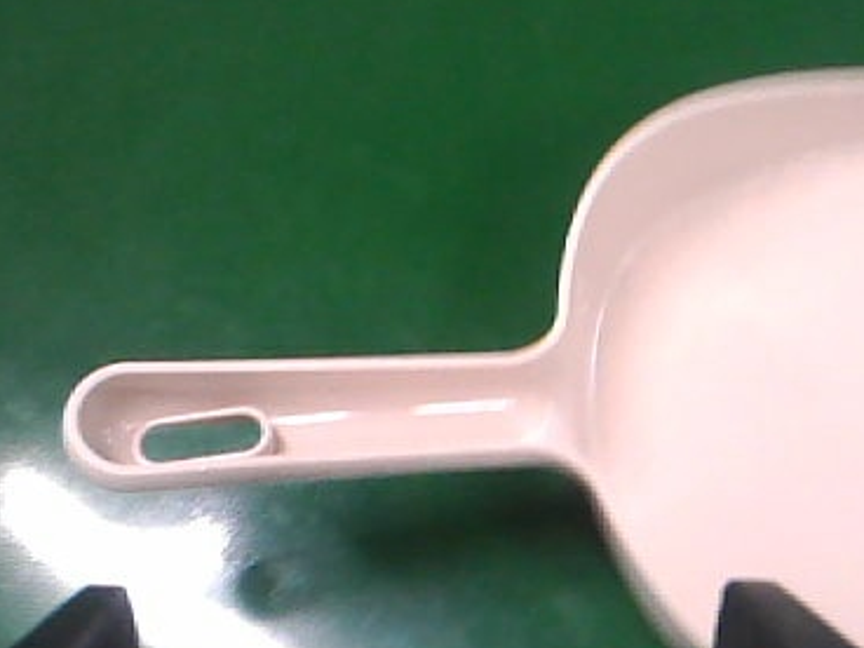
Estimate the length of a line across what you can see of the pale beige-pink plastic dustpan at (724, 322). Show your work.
Actual size ~ 17.9 cm
Opposite edges: (640, 592), (802, 74)
Apparent size = sqrt((802 - 640)**2 + (592 - 74)**2) = 543 px
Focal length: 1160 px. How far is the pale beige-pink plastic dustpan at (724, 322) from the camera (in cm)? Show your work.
Distance from the camera = focal length * actual size / apparent size = 1160 * 17.9 / 543 = 38.2 cm
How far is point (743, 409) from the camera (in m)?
0.37
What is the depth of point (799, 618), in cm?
10.7
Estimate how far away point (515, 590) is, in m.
0.35
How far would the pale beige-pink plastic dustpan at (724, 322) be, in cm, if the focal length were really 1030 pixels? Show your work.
Distance from the camera = focal length * actual size / apparent size = 1030 * 17.9 / 543 = 34.0 cm
